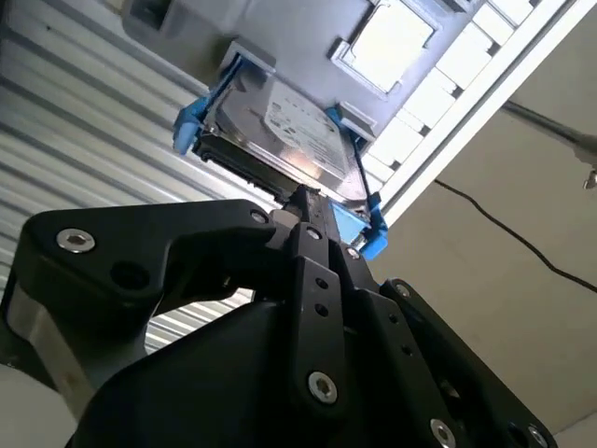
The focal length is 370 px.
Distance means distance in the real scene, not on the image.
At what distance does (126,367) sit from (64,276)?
2.0 centimetres

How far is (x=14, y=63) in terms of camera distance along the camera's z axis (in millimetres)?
306

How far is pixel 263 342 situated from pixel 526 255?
172.4 cm

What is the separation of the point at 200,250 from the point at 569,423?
3066 mm

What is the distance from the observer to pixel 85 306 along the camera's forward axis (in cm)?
6.7

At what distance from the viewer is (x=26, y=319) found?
7.3 cm

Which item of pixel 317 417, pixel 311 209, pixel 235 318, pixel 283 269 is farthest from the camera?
pixel 311 209

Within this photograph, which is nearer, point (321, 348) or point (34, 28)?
point (321, 348)

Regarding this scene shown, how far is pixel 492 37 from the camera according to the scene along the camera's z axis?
0.962 feet

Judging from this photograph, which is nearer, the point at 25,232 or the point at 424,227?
the point at 25,232

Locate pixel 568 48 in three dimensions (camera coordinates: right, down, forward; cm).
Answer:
(77.0, -49.4, 103.8)

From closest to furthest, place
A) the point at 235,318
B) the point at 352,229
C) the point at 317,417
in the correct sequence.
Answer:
the point at 317,417 < the point at 235,318 < the point at 352,229

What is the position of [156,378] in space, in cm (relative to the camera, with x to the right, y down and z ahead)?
(-2.3, 2.6, 6.1)

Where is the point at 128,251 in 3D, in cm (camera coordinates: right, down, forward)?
(-3.5, 0.6, 7.6)

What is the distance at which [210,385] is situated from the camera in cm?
6.4

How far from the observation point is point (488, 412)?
3.21 inches

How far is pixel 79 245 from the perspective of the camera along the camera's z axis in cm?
7.1

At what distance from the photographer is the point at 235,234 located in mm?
102

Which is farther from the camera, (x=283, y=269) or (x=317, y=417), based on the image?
(x=283, y=269)

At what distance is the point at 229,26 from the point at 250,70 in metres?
0.044

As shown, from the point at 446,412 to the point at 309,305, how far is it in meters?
0.035

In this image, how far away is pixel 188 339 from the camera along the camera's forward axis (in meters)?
0.072

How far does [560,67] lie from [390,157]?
1.062 m
